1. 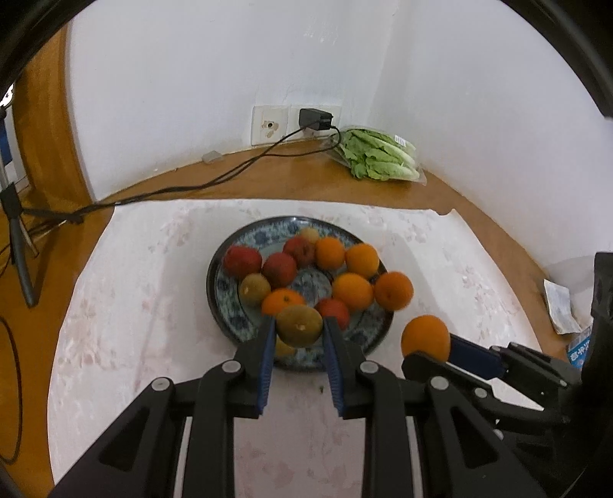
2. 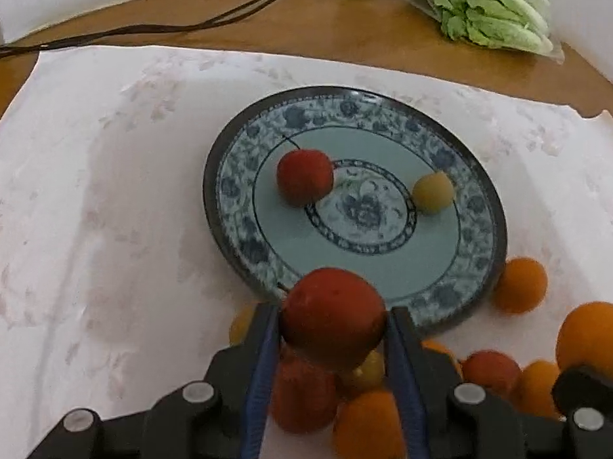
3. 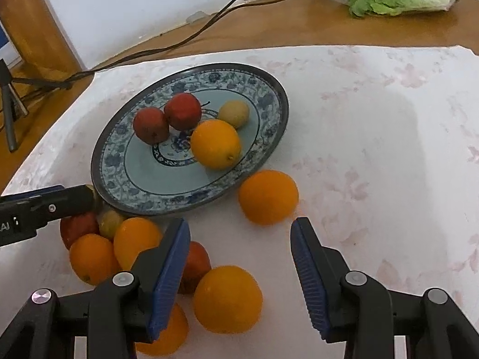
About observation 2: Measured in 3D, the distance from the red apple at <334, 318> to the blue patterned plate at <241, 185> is 125 mm.
